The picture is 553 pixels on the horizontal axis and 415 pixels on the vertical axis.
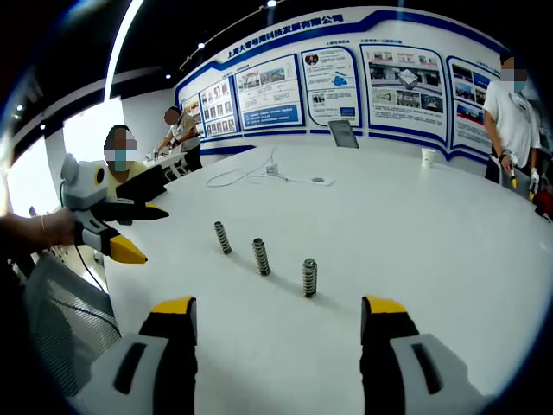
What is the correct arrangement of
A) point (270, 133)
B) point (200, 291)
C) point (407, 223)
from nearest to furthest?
point (200, 291) < point (407, 223) < point (270, 133)

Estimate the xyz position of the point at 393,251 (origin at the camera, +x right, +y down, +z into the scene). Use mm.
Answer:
(183, 60, 247)

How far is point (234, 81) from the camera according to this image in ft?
7.882

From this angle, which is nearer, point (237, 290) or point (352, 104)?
point (237, 290)

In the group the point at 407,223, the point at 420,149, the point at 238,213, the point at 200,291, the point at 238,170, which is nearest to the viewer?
the point at 200,291

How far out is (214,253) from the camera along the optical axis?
0.296 meters

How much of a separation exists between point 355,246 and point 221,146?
3668 mm

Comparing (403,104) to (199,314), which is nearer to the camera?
(199,314)

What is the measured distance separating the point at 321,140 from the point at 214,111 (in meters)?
2.247

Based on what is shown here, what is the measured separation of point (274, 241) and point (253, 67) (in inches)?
114.63

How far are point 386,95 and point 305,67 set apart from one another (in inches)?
41.74

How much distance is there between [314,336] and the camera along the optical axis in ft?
0.518

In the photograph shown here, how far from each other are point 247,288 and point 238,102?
3.152 metres

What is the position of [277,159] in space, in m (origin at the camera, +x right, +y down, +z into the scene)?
(-0.009, -0.259, 0.843)

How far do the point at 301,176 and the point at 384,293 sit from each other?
1.507ft

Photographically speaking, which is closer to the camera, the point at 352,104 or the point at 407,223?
the point at 407,223

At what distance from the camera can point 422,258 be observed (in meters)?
0.217

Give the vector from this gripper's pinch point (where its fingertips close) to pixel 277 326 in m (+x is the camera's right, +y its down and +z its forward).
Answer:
(-0.006, 0.063, 0.049)

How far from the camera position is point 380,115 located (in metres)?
1.586

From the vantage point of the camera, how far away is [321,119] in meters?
2.041

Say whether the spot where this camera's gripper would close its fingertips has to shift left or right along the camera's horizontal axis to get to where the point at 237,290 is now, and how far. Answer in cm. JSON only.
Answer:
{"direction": "left", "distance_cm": 6.1}

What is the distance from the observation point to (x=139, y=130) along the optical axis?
3.067m

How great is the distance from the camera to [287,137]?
97.52 inches

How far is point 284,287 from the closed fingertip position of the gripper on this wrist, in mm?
105

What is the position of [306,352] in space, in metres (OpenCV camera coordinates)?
(0.027, 0.140, 0.143)

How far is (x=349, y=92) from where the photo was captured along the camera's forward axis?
1649 mm

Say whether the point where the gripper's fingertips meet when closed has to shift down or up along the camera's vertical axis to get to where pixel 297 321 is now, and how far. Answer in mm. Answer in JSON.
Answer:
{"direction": "down", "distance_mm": 59}
